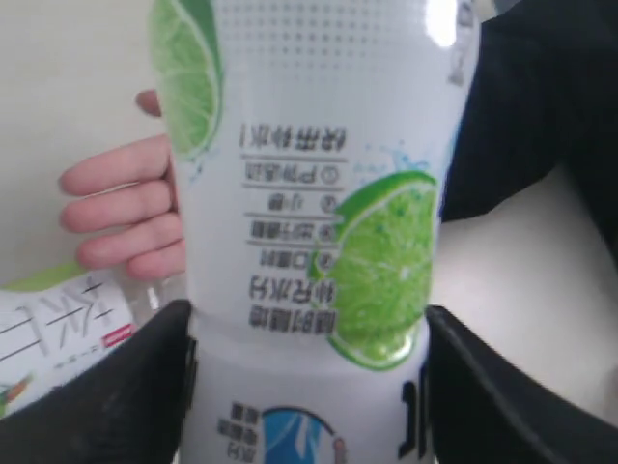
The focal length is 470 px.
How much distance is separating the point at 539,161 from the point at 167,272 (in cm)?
34.6

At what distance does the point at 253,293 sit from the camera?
82 mm

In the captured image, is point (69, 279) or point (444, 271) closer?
point (69, 279)

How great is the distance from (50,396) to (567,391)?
53.2cm

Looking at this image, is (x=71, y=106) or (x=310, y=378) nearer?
(x=310, y=378)

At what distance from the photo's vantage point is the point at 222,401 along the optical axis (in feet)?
0.279

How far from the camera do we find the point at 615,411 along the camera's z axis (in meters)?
0.509

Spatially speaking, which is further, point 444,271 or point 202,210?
point 444,271

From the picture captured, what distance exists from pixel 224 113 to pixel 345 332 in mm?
42

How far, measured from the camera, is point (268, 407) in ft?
0.266

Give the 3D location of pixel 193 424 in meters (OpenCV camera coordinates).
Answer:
(-0.022, 0.041, 0.091)

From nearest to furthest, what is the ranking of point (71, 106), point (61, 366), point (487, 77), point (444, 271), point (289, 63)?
1. point (289, 63)
2. point (61, 366)
3. point (71, 106)
4. point (487, 77)
5. point (444, 271)

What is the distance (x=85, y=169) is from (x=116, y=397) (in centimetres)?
17.0

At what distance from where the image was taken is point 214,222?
0.272 ft

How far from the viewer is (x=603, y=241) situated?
59.2 cm

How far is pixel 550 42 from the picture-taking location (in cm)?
41.1

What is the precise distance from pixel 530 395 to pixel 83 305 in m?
0.231

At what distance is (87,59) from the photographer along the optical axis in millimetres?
358

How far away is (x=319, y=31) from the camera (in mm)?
71

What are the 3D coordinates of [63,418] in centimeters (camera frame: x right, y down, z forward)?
(-3.4, 2.9, 6.8)

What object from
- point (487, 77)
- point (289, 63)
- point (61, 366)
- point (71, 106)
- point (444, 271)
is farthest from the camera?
point (444, 271)

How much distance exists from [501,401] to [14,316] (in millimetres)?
236

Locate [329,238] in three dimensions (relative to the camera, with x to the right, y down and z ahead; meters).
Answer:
(0.004, 0.005, 0.078)
